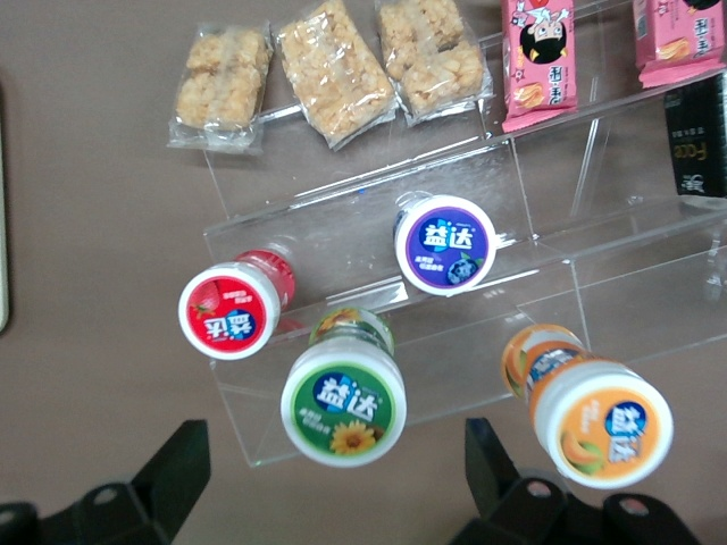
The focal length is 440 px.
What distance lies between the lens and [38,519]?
9.6cm

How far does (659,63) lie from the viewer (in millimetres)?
319

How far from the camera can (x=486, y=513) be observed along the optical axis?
0.361ft

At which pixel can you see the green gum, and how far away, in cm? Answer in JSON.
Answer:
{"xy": [342, 403], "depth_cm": 18.7}

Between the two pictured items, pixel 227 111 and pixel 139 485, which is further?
pixel 227 111

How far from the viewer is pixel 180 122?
34.2cm

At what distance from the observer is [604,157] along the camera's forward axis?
388mm

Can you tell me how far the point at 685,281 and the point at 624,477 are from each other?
28.9 centimetres

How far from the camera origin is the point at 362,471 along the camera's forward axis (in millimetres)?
446

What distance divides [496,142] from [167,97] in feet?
0.964

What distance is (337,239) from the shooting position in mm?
404

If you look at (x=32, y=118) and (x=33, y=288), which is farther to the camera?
(x=33, y=288)

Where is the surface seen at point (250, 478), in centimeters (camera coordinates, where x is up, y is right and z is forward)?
(-21.2, -12.1, 44.8)

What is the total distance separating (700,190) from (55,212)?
0.521 metres

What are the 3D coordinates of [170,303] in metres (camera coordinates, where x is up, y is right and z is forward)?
(-0.029, -0.189, 0.418)

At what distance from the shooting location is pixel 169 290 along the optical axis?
1.364 feet

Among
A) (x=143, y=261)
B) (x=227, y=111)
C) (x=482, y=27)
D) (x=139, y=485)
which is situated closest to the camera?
(x=139, y=485)

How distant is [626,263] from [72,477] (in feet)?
1.947
